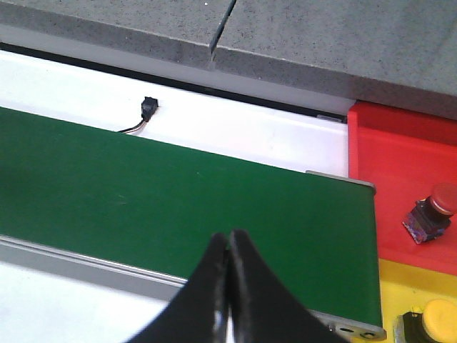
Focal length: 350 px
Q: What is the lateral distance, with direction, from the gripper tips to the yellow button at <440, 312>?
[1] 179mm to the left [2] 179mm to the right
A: [2]
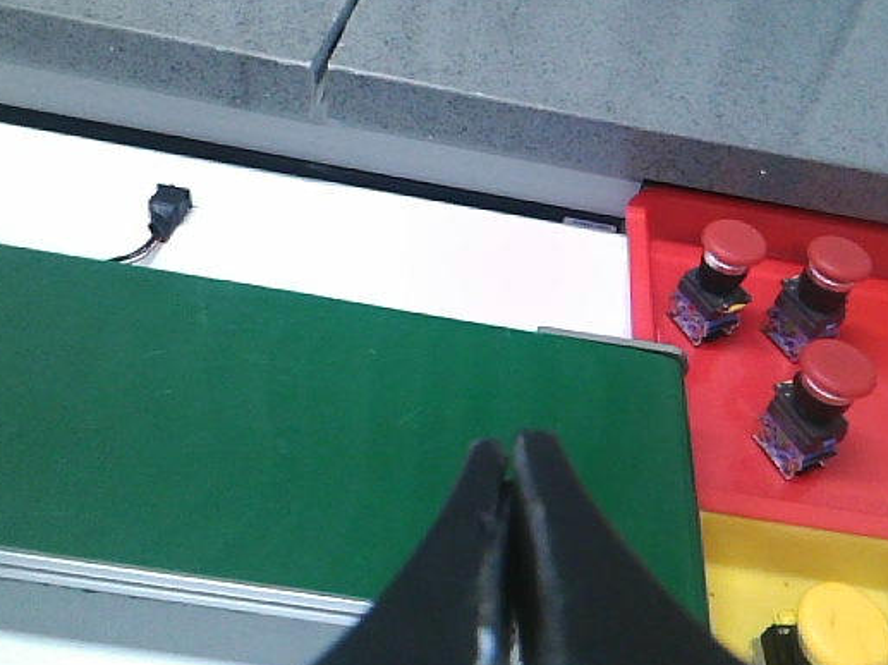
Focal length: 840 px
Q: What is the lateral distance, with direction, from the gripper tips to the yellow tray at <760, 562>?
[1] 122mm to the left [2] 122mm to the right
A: [2]
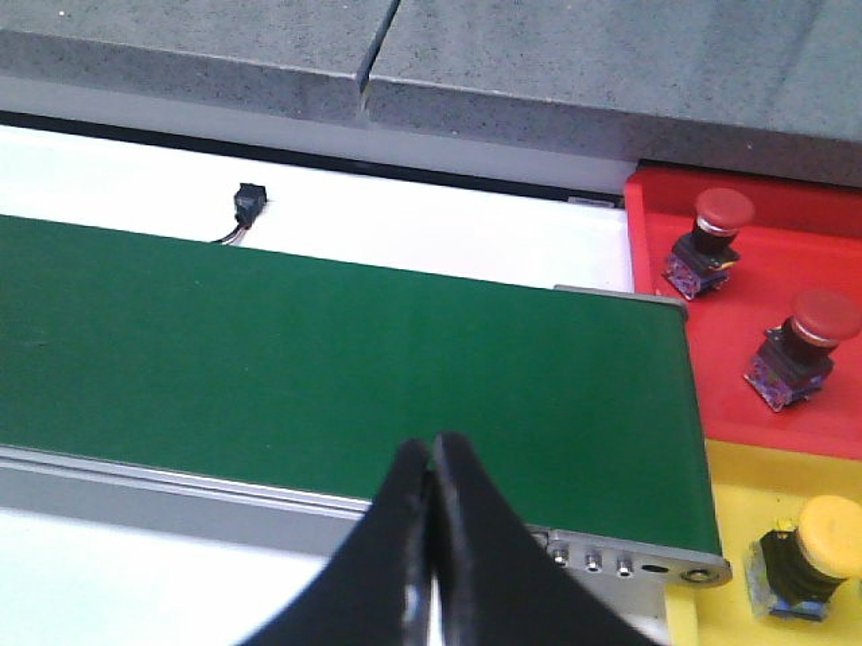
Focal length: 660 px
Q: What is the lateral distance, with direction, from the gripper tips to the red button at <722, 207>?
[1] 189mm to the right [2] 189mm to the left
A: [1]
